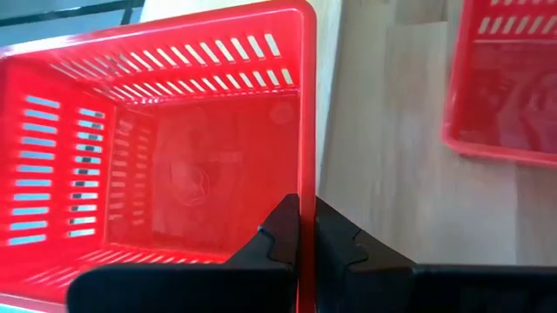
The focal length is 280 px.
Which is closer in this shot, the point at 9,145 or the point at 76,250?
the point at 9,145

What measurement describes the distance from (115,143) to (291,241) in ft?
0.619

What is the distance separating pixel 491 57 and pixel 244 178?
191mm

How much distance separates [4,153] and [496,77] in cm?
30.7

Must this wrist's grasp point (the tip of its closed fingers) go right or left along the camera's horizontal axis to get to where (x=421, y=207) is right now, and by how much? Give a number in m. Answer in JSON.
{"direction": "right", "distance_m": 0.086}

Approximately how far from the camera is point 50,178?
174mm

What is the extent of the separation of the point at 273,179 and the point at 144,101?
0.114m

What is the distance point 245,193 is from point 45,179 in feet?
0.404

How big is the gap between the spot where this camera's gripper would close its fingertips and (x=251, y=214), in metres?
0.071

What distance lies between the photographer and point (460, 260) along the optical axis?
7.00 inches

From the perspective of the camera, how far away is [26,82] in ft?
0.527

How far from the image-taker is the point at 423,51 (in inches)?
8.40

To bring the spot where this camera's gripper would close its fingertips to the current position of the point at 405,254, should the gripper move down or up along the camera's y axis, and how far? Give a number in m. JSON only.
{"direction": "down", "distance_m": 0.045}

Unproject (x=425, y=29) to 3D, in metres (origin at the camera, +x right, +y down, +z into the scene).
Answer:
(0.112, -0.101, 0.216)

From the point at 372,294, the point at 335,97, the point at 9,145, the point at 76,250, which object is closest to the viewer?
the point at 372,294

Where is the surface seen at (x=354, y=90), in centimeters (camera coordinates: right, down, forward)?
(5.9, -5.5, 22.5)

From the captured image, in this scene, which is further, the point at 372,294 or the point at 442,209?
the point at 442,209

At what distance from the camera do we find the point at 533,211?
17.1 cm

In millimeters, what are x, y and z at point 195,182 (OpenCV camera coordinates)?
(-57, 15, 187)

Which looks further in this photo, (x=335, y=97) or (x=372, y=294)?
(x=335, y=97)

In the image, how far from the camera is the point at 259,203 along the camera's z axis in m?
0.173

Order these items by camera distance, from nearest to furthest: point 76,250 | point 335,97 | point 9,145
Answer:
1. point 9,145
2. point 76,250
3. point 335,97

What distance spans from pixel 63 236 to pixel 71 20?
213.9cm

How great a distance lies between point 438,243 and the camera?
0.184 m

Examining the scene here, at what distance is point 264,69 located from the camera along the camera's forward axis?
0.154 metres

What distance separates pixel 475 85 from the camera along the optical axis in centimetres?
19.5

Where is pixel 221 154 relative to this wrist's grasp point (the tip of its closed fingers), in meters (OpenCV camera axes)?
(-0.049, -0.022, 0.075)
